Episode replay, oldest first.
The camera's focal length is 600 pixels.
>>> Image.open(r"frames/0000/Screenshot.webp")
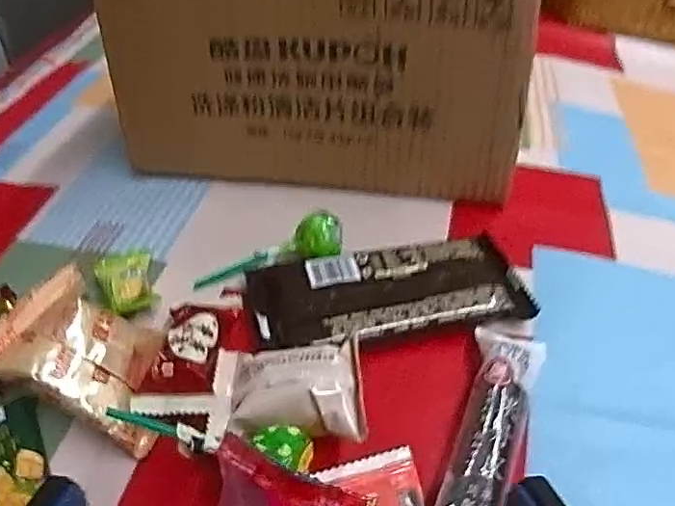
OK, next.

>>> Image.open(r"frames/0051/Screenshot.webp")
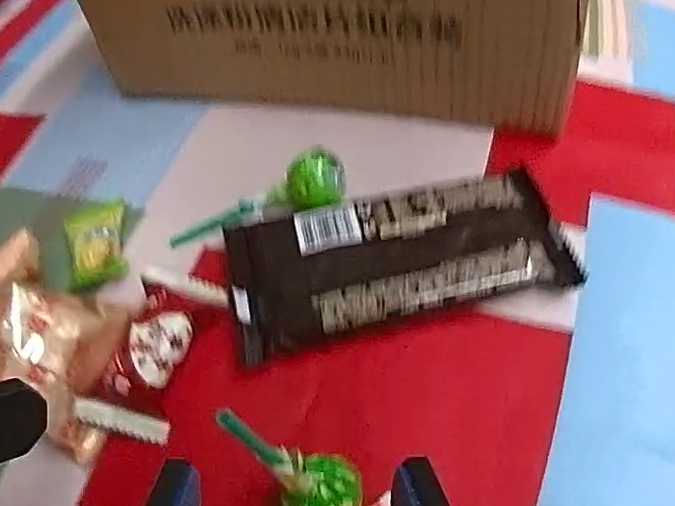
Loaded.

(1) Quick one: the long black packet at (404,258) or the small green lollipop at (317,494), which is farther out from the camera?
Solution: long black packet
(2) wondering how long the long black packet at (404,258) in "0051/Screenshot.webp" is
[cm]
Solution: 12.7
